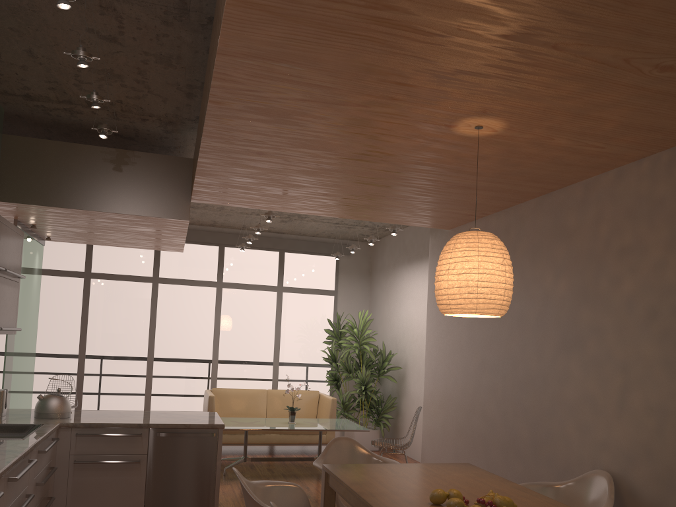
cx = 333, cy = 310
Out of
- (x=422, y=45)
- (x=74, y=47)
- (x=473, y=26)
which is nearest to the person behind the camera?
(x=473, y=26)

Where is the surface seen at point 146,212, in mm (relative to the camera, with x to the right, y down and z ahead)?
(-1666, -864, 5178)

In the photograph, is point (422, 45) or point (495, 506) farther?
point (495, 506)

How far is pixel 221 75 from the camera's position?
2700 mm

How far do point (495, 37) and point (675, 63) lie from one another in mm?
785

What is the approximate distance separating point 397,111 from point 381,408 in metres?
6.10

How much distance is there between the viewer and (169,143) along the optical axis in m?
5.55

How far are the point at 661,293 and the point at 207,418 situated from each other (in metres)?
3.44

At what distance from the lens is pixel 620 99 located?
2.75m

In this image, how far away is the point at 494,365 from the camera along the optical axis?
5.01m

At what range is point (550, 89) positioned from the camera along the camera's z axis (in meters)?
2.68

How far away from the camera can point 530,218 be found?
15.2 feet

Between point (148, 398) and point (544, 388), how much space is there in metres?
6.77

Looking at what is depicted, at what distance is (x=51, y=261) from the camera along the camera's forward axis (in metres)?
9.00

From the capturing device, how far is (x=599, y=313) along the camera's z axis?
383 centimetres

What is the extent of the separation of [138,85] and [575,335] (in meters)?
3.61

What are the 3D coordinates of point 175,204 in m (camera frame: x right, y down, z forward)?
(-1.43, -0.95, 5.25)

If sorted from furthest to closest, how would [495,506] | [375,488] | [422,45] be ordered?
[375,488]
[495,506]
[422,45]

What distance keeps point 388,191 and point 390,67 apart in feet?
6.82

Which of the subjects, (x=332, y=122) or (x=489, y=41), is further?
(x=332, y=122)

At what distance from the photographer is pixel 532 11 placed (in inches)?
81.6

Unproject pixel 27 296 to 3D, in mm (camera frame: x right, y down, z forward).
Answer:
(-3288, -143, 6253)

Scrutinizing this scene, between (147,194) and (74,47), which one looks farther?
(147,194)
